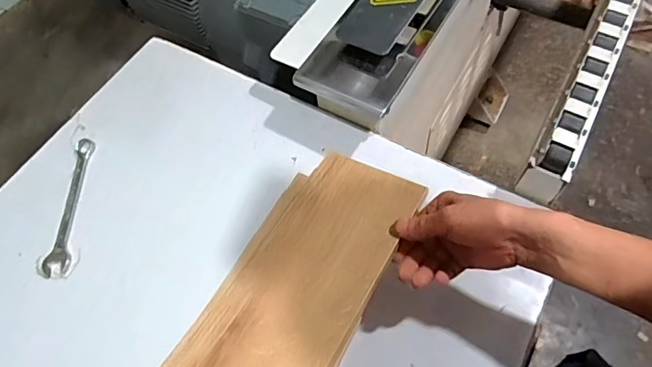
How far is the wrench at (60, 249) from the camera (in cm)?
64.5
